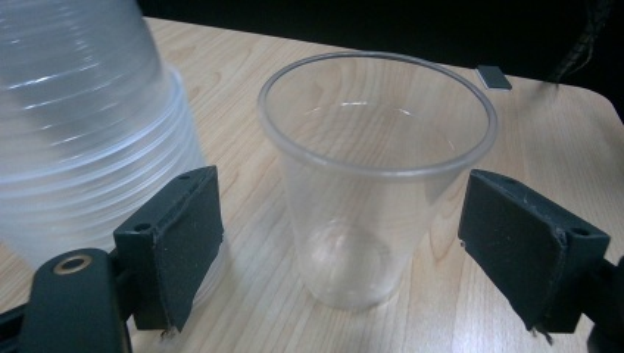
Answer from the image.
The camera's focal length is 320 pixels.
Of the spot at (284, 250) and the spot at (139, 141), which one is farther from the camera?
The spot at (284, 250), I'd say.
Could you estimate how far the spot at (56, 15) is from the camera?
It's 6.8 centimeters away.
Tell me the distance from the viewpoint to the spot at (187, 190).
Roughly 8.3 centimeters from the viewpoint.
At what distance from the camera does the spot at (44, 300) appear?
Somewhere near 5.1 centimeters.
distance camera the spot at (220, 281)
Looks like 15.3 centimeters.
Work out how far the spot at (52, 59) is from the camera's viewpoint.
The camera is 7.0 centimeters from the spot at (52, 59).
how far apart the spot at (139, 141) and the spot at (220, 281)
approx 8.7 centimeters
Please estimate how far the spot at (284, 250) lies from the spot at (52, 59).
Approximately 12.4 centimeters.
